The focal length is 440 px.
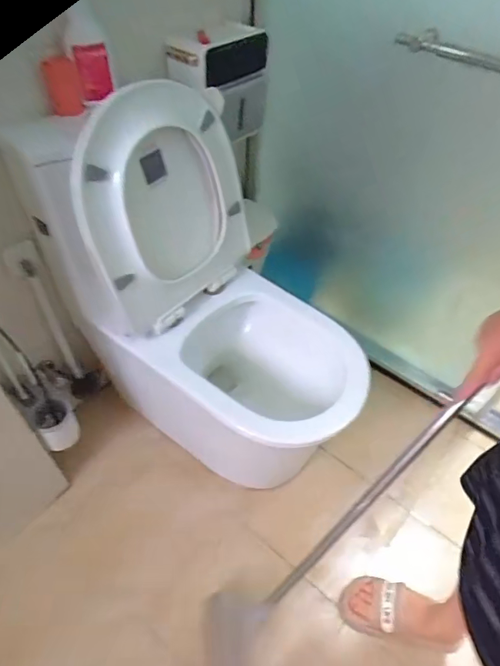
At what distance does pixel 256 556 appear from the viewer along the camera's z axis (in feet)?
3.47

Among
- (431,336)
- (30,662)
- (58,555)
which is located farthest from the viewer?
(431,336)

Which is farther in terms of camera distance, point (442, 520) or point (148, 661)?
point (442, 520)

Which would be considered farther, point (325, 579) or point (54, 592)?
point (325, 579)

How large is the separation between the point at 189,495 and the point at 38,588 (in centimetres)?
37.8

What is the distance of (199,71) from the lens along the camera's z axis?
34.05 inches

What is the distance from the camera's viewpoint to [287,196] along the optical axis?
1.25m

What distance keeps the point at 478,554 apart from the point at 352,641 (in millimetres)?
545

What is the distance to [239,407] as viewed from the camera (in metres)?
0.85

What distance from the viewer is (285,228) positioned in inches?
53.36

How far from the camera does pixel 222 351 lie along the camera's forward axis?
3.711 ft

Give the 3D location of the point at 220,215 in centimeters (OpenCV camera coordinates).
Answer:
(-6.4, -25.3, 94.6)

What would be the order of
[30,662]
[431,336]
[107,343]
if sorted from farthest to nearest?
[431,336] > [107,343] > [30,662]

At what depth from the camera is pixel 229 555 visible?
1.05 metres

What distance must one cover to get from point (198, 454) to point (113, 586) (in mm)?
359

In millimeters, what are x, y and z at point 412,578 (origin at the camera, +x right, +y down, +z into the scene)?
(405, 612, 1092)

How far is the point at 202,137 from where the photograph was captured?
854 millimetres

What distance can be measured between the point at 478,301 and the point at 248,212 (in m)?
0.71

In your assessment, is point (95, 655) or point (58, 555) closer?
point (95, 655)

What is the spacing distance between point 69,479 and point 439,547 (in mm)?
958

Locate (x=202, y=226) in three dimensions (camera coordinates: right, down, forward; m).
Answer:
(-0.100, -0.225, 0.924)

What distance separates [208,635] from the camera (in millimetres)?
951

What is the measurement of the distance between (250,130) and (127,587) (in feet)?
3.59
